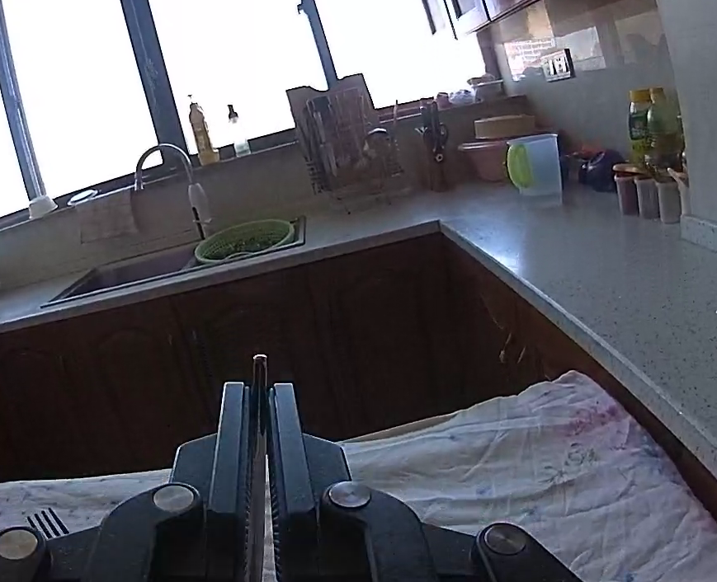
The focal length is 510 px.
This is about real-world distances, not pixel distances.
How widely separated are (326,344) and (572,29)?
3.665 ft

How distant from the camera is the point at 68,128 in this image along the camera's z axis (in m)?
1.72

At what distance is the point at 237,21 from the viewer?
5.535 feet

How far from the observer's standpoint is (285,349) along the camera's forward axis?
1.30 m

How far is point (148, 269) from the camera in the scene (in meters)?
1.54

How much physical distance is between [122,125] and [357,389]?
1.34 metres

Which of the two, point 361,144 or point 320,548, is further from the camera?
point 361,144

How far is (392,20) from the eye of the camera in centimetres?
174.6

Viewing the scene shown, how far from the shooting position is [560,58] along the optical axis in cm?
134.5

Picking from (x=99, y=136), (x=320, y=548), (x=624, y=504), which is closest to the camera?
(x=320, y=548)

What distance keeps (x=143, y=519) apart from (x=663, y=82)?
47.25 inches

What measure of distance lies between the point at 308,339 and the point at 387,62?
112.5 centimetres

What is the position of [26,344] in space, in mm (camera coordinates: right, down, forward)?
(-930, 165, 1217)

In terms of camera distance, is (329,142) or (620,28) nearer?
(620,28)

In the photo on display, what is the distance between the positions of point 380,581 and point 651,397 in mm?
462

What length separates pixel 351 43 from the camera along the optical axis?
1.76m

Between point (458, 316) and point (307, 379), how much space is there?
0.42 meters

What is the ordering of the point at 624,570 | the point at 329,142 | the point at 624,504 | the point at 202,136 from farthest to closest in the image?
1. the point at 202,136
2. the point at 329,142
3. the point at 624,504
4. the point at 624,570

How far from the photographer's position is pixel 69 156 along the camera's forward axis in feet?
5.77

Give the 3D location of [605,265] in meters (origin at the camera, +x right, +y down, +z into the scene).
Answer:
(0.384, -0.034, 0.718)

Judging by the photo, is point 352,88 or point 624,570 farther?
point 352,88

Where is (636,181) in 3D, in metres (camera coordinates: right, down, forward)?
(0.548, -0.196, 0.862)

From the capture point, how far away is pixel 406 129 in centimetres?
154.7
